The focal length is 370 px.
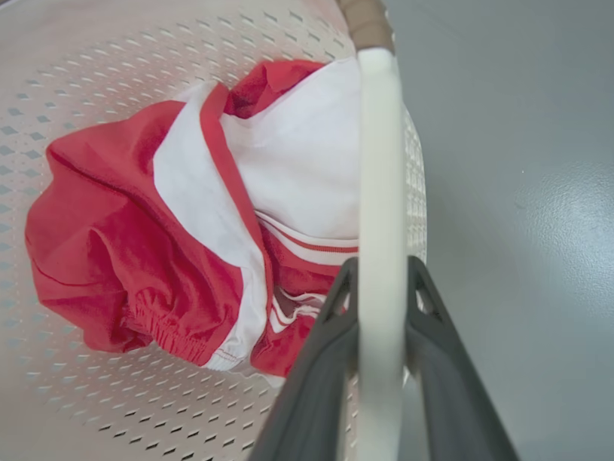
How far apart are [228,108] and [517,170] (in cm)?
17.1

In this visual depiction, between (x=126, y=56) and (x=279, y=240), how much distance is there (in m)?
0.12

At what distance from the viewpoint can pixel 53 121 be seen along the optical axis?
24.5cm

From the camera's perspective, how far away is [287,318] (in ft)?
0.67

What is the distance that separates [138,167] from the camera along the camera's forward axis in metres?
0.20

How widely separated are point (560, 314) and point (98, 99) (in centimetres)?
30.7

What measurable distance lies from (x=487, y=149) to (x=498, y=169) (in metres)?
0.01

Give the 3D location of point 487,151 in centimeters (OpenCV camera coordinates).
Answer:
(11.3, -5.0, 21.5)

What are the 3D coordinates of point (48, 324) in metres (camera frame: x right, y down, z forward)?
(-0.163, 0.060, 0.258)

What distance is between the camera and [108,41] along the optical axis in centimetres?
19.1

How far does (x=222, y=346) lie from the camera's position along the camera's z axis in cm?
21.6

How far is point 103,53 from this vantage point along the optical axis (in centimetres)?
20.1

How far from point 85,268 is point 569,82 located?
0.29 meters

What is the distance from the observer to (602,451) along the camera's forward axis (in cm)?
20.0

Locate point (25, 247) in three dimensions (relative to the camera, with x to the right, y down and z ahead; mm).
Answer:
(-164, 10, 240)

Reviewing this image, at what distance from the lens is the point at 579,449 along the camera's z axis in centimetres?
20.4

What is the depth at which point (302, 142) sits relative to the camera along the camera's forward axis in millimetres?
188

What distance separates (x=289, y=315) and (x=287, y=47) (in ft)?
0.44
